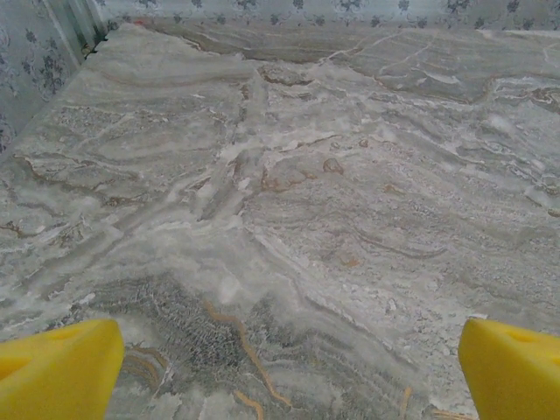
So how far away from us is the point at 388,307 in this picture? It's roughly 17.1 centimeters from the lens.
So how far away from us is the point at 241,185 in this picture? It's roughly 22.5 centimeters from the lens.
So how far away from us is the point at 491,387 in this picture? It's roughly 8.0 centimeters from the lens.
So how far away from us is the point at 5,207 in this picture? It's roughly 21.7 centimeters from the lens.
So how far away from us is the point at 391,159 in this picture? It's roughly 23.9 centimeters from the lens.
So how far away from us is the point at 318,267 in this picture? It's roughly 18.6 centimeters from the lens.
